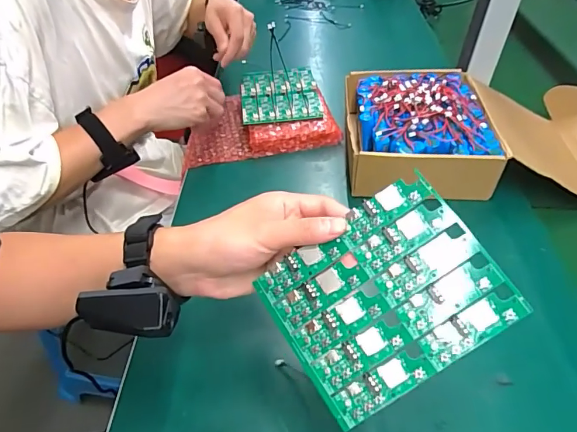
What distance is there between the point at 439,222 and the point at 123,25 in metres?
0.504

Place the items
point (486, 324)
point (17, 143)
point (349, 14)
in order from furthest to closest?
1. point (349, 14)
2. point (17, 143)
3. point (486, 324)

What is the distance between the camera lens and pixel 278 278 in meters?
0.332

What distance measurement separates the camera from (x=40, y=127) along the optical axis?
1.632 ft

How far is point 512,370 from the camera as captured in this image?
40.9 cm

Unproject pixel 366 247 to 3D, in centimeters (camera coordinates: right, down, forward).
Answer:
(5.5, 2.2, 32.3)

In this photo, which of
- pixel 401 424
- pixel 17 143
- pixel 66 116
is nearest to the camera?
pixel 401 424

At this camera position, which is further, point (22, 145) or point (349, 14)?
point (349, 14)

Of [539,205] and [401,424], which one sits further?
[539,205]

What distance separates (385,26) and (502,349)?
764 mm

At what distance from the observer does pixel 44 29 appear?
453 mm

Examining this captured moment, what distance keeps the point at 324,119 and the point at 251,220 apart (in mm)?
350

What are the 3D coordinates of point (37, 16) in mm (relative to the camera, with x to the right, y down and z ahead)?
(-265, -211, 436)

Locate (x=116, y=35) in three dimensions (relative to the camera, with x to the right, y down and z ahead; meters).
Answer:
(-0.238, -0.248, 0.578)

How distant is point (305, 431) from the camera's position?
37.7 centimetres

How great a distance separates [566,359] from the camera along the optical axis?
42.3 centimetres

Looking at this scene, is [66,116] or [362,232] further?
[66,116]

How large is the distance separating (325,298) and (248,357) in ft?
0.450

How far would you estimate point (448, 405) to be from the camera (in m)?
0.389

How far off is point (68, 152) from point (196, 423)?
0.334m

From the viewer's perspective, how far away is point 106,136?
1.689ft

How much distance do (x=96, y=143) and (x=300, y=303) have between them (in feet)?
1.112

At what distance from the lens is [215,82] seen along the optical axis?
584 mm
